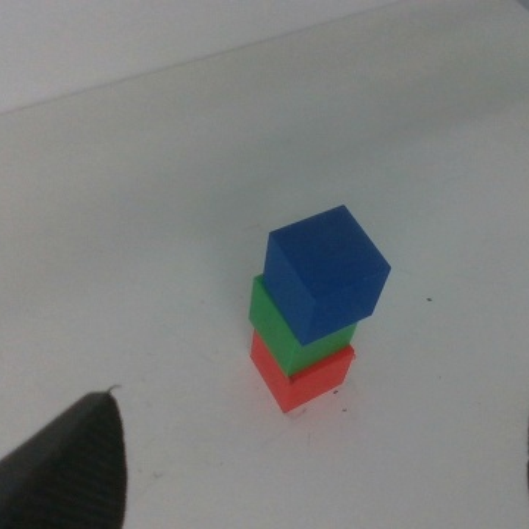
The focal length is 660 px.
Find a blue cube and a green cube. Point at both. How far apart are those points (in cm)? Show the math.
Blue cube: pixel (325, 263), depth ~ 36.0 cm
Green cube: pixel (296, 357), depth ~ 40.5 cm
Gap in the image plane ~ 6.0 cm
Depth gap = 40.5 - 36.0 = 4.5 cm
Total distance = sqrt(gap in the image plane**2 + depth gap**2) = sqrt(6.0**2 + 4.5**2) = 7.5 cm
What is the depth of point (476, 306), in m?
0.528
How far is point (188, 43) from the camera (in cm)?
65.2
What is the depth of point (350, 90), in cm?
66.3
